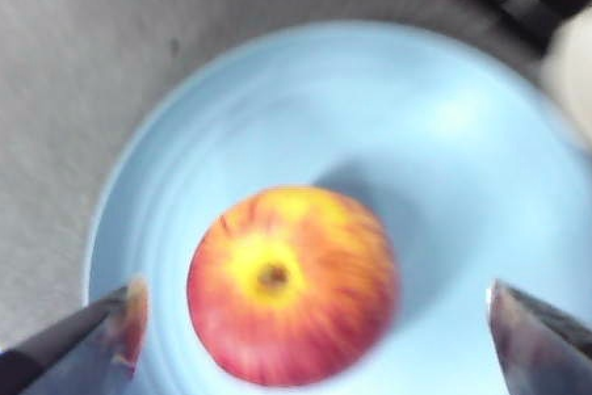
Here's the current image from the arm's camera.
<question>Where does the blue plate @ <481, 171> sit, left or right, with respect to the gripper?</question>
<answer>Going by the photo, right.</answer>
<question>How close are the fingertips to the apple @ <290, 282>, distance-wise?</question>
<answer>Something like 0.049 meters.</answer>
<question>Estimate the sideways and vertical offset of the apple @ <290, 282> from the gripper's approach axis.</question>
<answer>Move the gripper 0.009 meters to the left and 0.022 meters down.</answer>
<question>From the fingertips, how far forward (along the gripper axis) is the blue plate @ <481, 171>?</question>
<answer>Roughly 0.105 meters.</answer>
